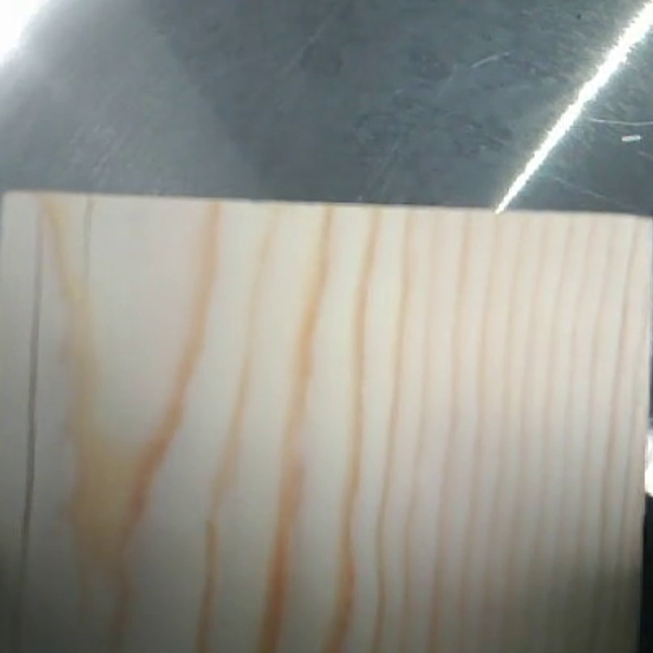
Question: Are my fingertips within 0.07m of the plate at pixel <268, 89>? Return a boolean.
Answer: False

